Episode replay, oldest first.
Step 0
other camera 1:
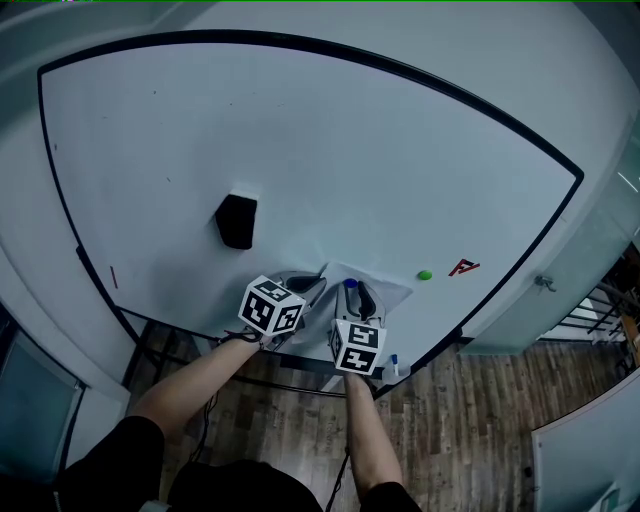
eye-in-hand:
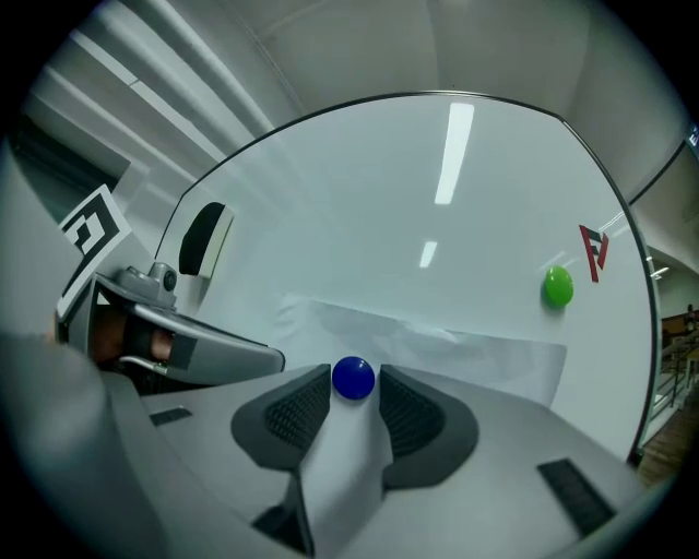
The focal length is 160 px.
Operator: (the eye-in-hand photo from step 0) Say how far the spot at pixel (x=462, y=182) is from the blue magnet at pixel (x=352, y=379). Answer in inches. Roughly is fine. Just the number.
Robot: 8
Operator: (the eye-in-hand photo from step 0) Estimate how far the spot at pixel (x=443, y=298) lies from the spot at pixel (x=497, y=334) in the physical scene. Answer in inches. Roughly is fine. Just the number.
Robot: 2
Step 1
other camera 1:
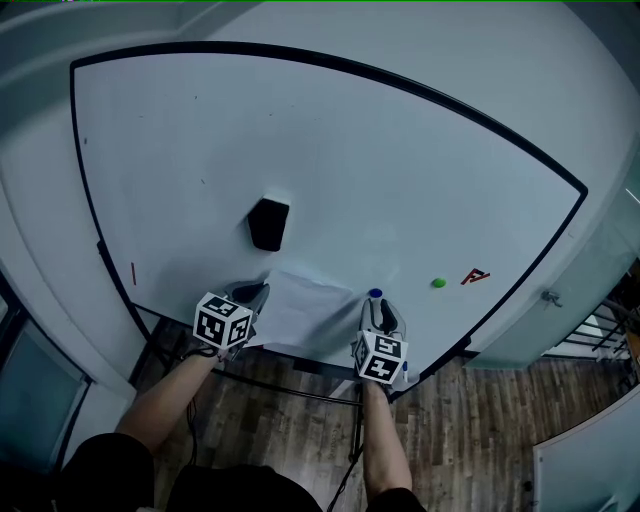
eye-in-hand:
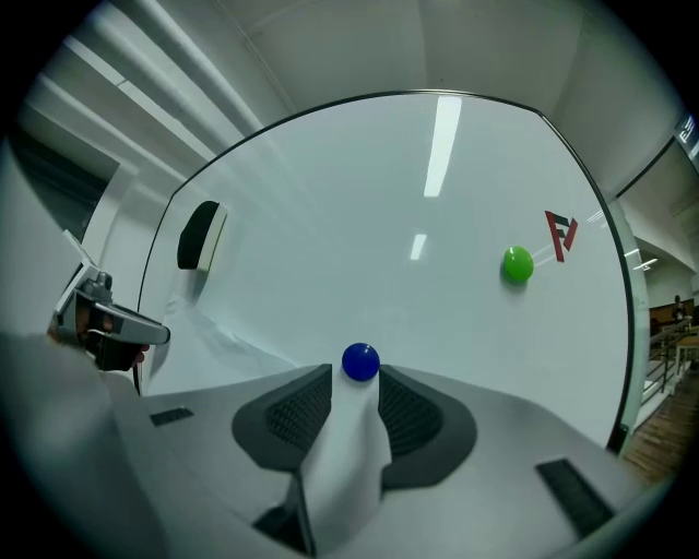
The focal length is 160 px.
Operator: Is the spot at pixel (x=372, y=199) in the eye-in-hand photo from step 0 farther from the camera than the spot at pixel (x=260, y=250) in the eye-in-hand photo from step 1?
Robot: no
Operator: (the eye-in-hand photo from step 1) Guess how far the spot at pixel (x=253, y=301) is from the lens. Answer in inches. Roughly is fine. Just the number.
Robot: 7
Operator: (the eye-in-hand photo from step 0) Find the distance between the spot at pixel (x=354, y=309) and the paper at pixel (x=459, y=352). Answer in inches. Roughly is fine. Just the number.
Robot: 3
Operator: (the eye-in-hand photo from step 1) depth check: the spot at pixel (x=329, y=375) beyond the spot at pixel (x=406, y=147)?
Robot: no
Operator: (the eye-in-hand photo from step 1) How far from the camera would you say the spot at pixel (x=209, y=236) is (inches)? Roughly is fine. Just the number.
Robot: 8
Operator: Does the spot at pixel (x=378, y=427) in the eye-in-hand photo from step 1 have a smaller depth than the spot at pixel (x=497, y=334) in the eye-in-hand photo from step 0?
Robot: no
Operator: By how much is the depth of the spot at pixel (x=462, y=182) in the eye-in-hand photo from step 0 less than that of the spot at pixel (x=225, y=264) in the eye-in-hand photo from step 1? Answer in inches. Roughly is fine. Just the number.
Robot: 3
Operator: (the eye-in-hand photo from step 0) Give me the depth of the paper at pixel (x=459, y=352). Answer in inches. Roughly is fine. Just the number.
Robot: 4
